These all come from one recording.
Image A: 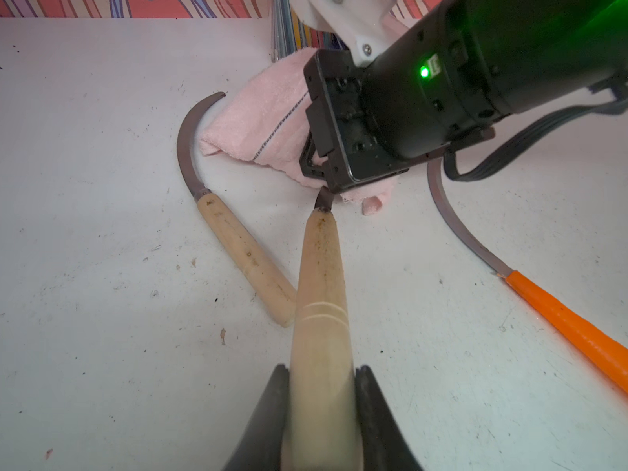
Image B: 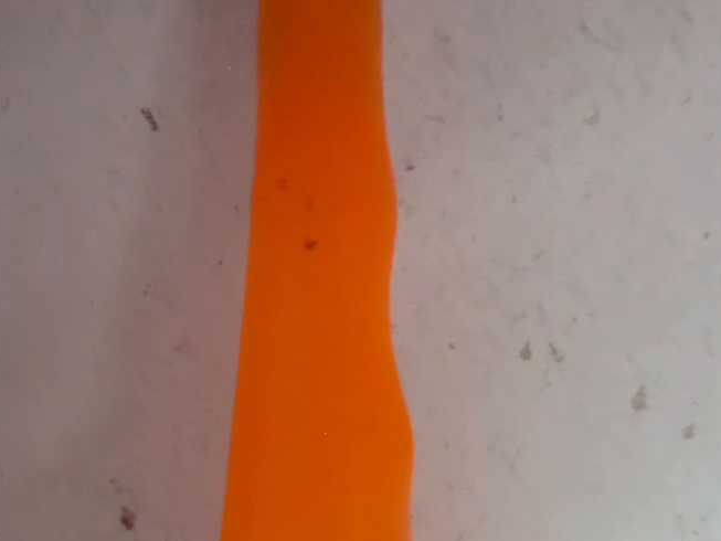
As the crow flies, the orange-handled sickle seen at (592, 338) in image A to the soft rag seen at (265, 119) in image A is 30.7 centimeters.
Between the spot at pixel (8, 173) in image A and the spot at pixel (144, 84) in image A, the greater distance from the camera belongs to the spot at pixel (144, 84) in image A.
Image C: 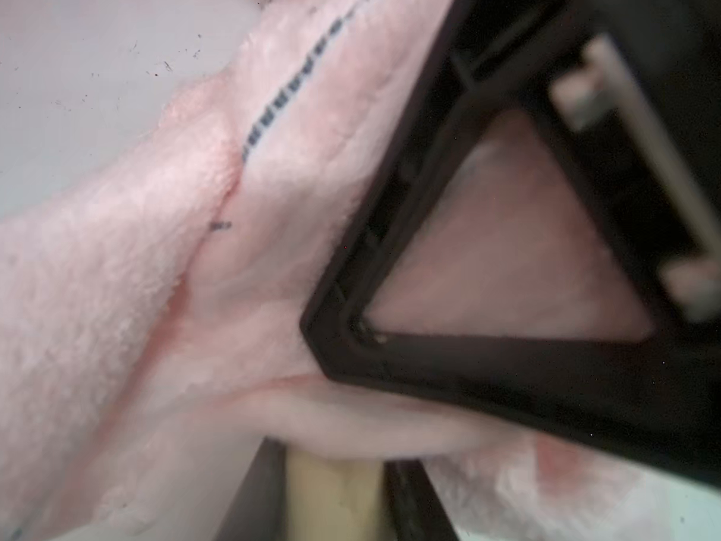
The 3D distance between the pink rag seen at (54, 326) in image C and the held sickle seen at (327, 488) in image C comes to 5.3 centimeters.
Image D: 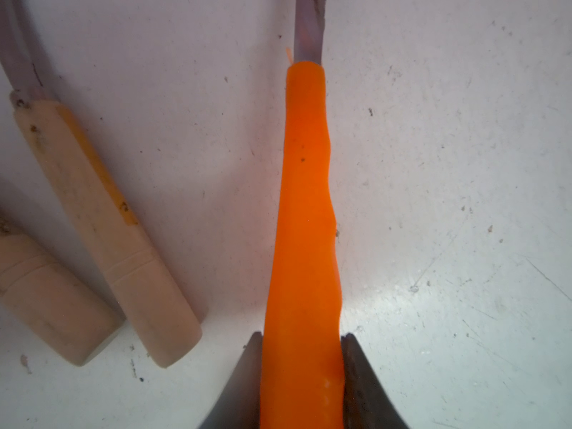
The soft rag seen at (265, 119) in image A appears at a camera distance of 23.7 centimeters.
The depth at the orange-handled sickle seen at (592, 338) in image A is 19.5 centimeters.
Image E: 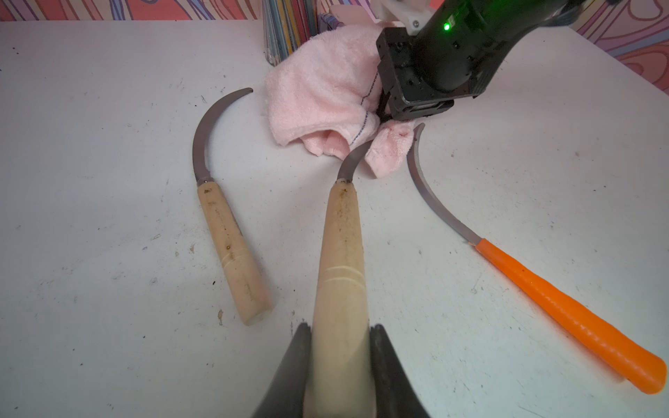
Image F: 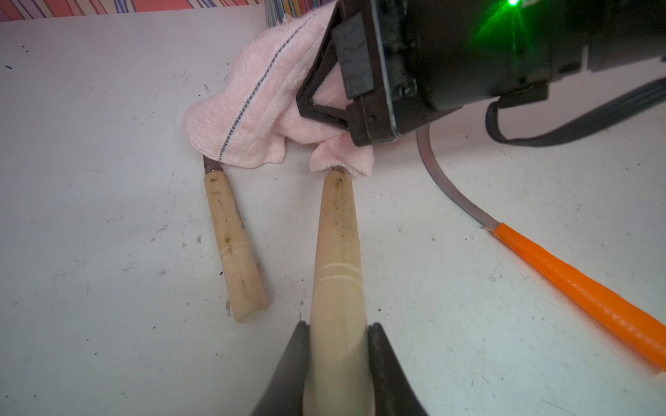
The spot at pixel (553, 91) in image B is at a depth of 12.9 centimeters.
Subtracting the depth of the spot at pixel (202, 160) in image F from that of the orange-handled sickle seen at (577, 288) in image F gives -5.9 centimeters.
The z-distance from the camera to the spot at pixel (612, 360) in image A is 18.7 centimeters.
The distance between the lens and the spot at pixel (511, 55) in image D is 12.6 centimeters.
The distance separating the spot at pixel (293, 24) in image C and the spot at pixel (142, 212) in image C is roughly 4.0 centimeters.
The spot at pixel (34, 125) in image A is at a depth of 28.2 centimeters.
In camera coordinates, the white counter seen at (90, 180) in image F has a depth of 22.6 centimeters.
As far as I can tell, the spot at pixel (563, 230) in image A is 26.0 centimeters from the camera.
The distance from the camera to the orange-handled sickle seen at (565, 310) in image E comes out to 19.4 centimeters.
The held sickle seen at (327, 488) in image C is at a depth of 7.5 centimeters.
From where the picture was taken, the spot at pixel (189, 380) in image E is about 16.1 centimeters away.
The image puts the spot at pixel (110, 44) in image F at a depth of 33.6 centimeters.
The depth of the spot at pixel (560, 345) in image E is 19.5 centimeters.
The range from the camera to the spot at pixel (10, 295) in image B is 12.6 centimeters.
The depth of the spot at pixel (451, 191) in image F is 23.6 centimeters.
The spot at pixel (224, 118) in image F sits 19.7 centimeters from the camera.
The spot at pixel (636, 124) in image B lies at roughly 12.9 centimeters from the camera.
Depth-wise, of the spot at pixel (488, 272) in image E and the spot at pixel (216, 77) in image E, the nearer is the spot at pixel (488, 272) in image E.
